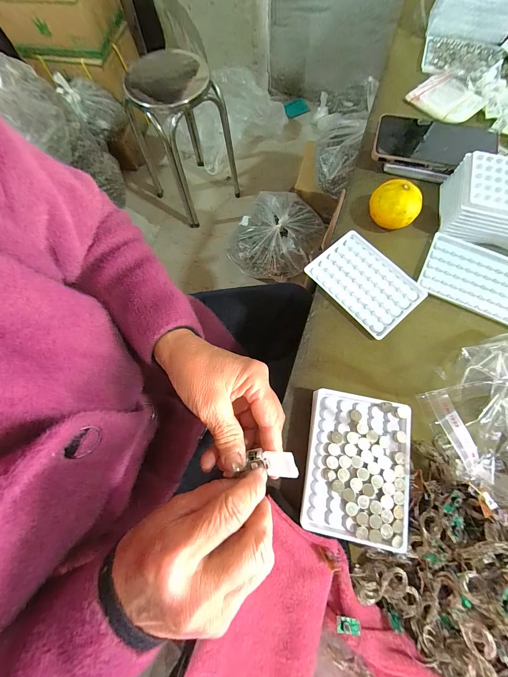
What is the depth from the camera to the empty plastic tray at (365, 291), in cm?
33.3
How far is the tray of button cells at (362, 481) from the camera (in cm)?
25.7
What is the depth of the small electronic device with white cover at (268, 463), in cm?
21.4
